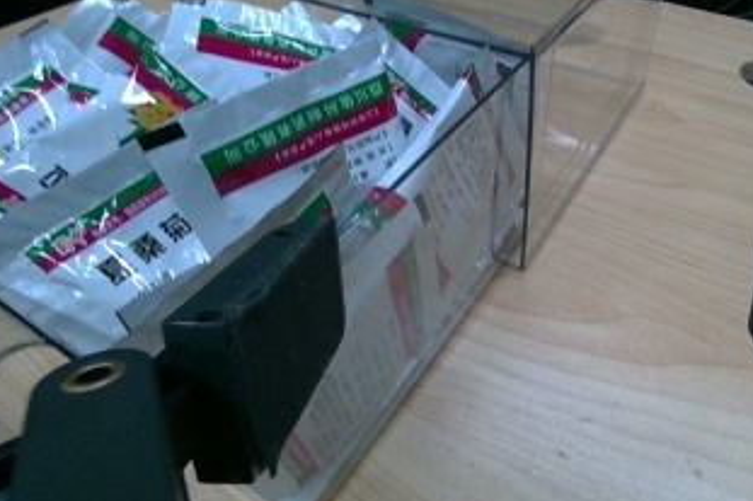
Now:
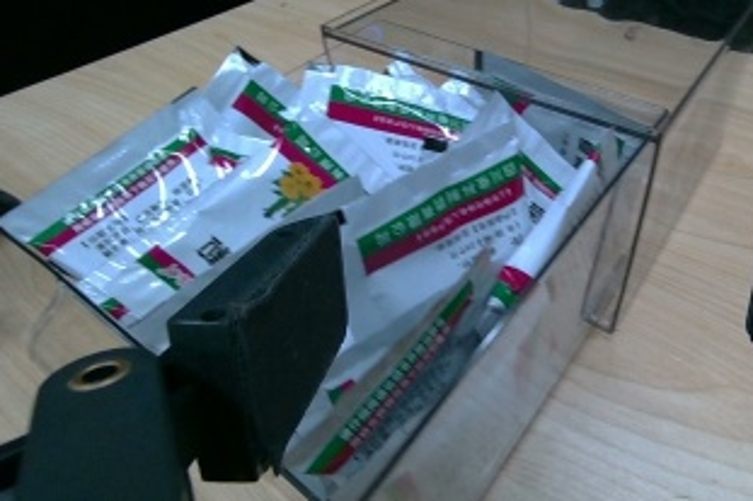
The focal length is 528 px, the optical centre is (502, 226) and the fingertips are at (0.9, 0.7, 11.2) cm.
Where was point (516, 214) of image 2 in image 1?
[388, 135]
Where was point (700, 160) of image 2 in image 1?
[619, 105]
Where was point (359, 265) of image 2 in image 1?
[209, 184]
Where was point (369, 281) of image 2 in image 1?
[224, 204]
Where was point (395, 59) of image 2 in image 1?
out of view
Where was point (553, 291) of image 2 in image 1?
[427, 212]
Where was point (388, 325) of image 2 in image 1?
[238, 239]
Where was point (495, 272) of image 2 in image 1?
[362, 192]
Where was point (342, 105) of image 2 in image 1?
[214, 38]
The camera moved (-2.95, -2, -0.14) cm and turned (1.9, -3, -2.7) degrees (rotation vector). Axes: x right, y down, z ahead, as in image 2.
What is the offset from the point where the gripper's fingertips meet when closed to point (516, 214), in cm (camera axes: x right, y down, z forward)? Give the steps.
In image 1: (388, 135)
Lens distortion: small
Corrected for the turn = (388, 135) rotated by (-1.9, 3, 2.7) degrees = (421, 149)
Parallax in x = 421 - 516 = -95 px
Pixels from centre = 421 - 502 = -81 px
Depth = (focal length * move right - pixels from centre * move ahead) / parallax = (528 * (-2.95) - (-81) * (-0.14)) / (-95) = (-1557.6 - 11.34) / (-95) = -1568.94 / (-95) = 16.5 cm
Right of the camera = (x - centre x) * depth / focal length = (516 - 502) * 16.5 / 528 = 0.4 cm
Down from the camera = (y - centre y) * depth / focal length = (214 - 226) * 16.5 / 528 = -0.4 cm
Offset = (right, down, depth) - fingertips = (0.4, -0.4, 16.5) - (0.9, 0.7, 11.2) = (-0.5, -1.1, 5.3) cm
Between the fingers? no
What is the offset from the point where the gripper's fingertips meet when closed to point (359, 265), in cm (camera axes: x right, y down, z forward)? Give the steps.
In image 1: (209, 184)
Lens distortion: small
Corrected for the turn = (209, 184) rotated by (-1.9, 3, 2.7) degrees = (247, 190)
Parallax in x = 247 - 359 = -112 px
Pixels from centre = 247 - 502 = -255 px
Depth = (focal length * move right - pixels from centre * move ahead) / parallax = (528 * (-2.95) - (-255) * (-0.14)) / (-112) = (-1557.6 - 35.7) / (-112) = -1593.3 / (-112) = 14.2 cm
Right of the camera = (x - centre x) * depth / focal length = (359 - 502) * 14.2 / 528 = -3.8 cm
Down from the camera = (y - centre y) * depth / focal length = (265 - 226) * 14.2 / 528 = 1.0 cm
Offset = (right, down, depth) - fingertips = (-3.8, 1.0, 14.2) - (0.9, 0.7, 11.2) = (-4.7, 0.3, 3.0) cm
Between the fingers? no
